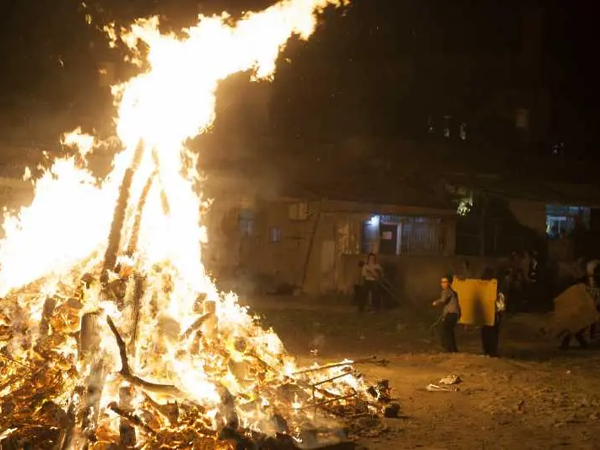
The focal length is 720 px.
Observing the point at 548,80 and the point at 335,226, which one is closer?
the point at 335,226

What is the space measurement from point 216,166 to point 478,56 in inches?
679

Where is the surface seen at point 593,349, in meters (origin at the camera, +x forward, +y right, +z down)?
(15.36, 6.24, 2.66)

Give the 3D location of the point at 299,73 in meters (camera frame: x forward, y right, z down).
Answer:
(30.00, -0.04, -6.32)

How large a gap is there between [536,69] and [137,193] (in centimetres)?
3117

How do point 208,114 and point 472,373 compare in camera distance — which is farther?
point 472,373

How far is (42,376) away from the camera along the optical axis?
26.2ft

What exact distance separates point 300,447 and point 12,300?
4.31 m

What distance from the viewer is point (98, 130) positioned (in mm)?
26003

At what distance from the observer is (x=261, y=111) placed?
2788 cm

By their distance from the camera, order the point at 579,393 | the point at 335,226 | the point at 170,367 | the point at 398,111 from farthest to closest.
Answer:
the point at 398,111
the point at 335,226
the point at 579,393
the point at 170,367

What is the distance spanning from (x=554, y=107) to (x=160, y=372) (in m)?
34.1

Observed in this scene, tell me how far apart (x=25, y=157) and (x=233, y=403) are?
16.9 metres

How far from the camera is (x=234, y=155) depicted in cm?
2592

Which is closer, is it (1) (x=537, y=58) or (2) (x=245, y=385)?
(2) (x=245, y=385)

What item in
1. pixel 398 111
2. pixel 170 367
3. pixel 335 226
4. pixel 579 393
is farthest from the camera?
pixel 398 111

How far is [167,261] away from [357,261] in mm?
12927

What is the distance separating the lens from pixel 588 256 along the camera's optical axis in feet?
88.4

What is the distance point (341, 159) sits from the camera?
28313mm

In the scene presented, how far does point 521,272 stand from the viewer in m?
21.6

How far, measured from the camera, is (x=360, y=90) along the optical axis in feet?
106

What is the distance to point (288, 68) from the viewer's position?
97.3 ft

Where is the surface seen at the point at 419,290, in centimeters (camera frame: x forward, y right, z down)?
(2219, 369, 203)
